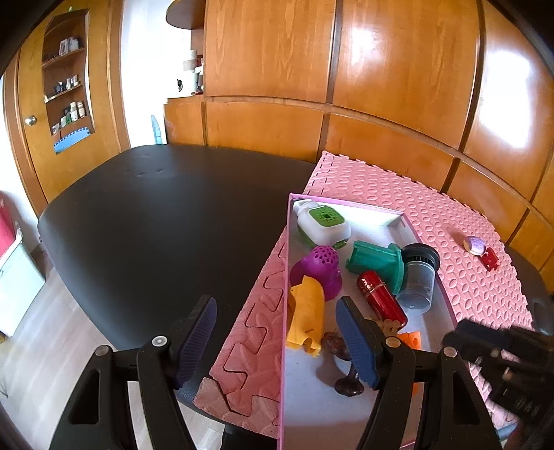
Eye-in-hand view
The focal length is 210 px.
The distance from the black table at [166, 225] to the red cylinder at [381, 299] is 32.2 centimeters.
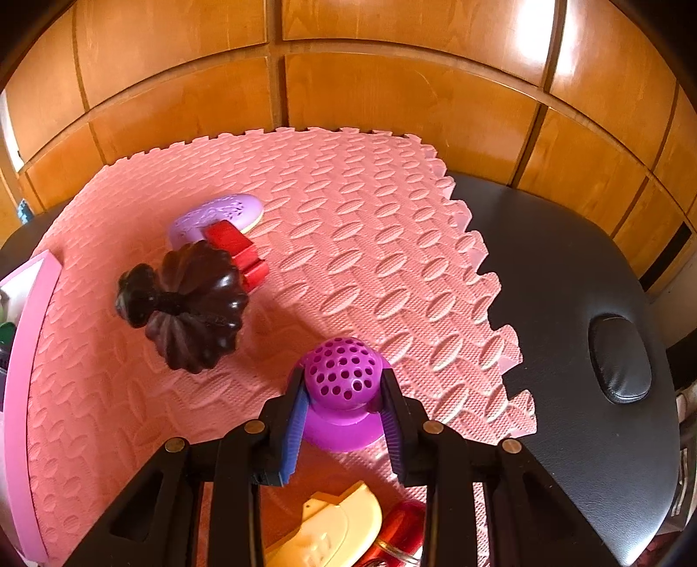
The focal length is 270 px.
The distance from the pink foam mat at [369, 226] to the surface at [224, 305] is 13.3 centimeters.
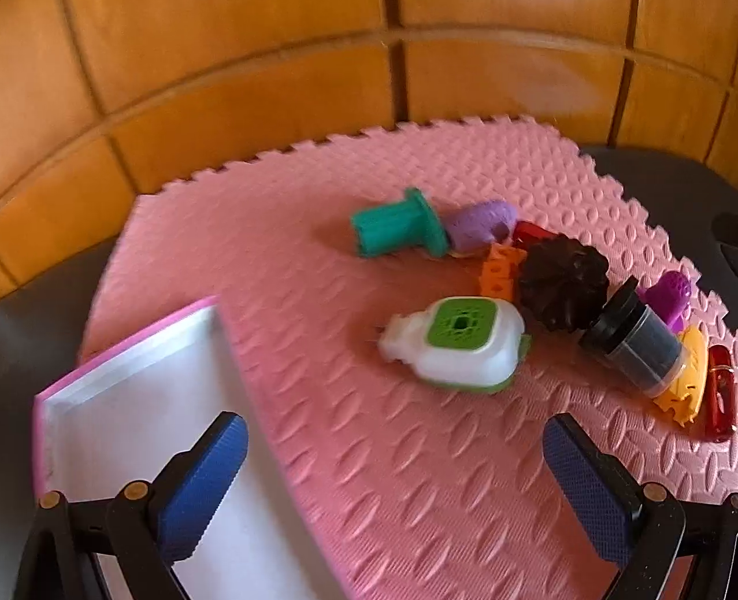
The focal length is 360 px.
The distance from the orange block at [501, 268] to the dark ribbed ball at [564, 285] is 4.7 centimeters.
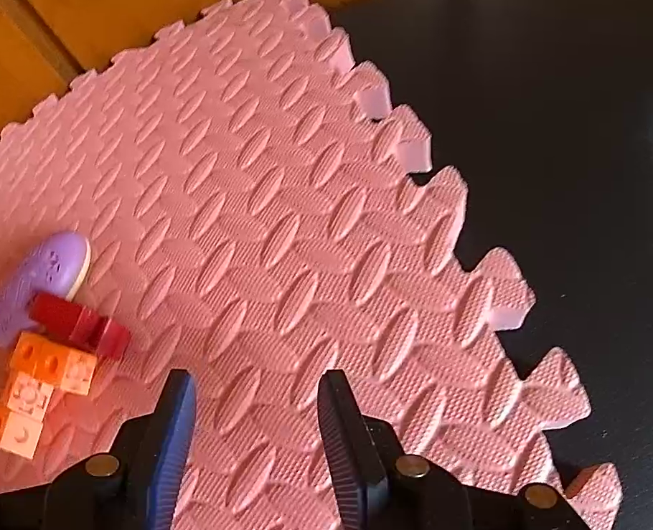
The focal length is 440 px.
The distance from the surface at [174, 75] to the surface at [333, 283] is 21.1 centimeters.
